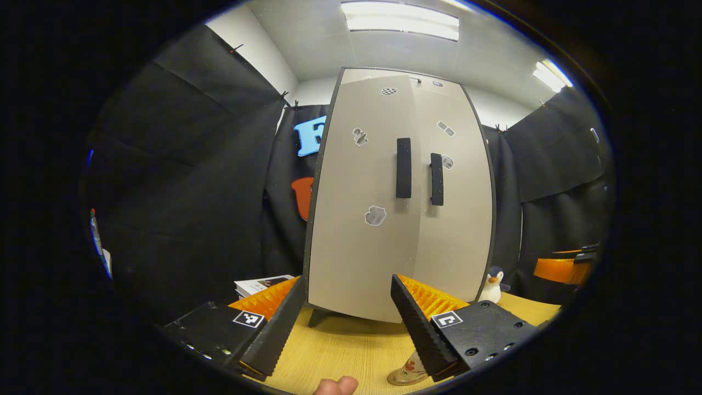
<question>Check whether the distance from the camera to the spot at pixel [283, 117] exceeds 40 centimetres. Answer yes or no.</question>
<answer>Yes.</answer>
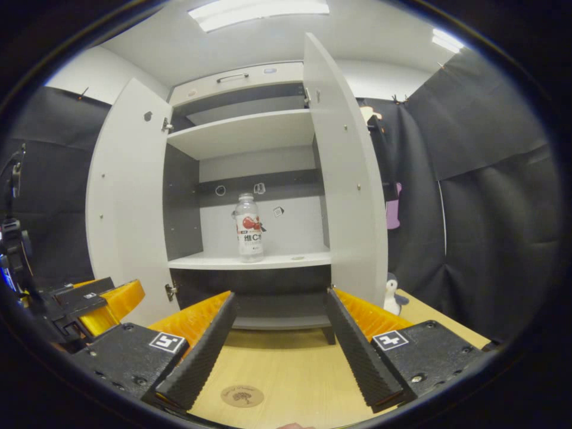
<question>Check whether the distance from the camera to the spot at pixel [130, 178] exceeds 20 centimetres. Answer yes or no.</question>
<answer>Yes.</answer>
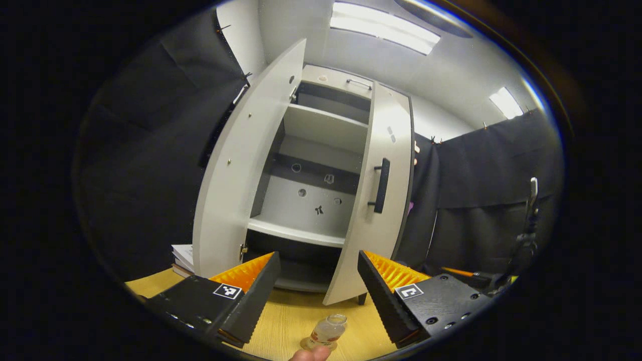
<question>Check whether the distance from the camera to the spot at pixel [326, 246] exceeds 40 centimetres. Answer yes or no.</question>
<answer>Yes.</answer>
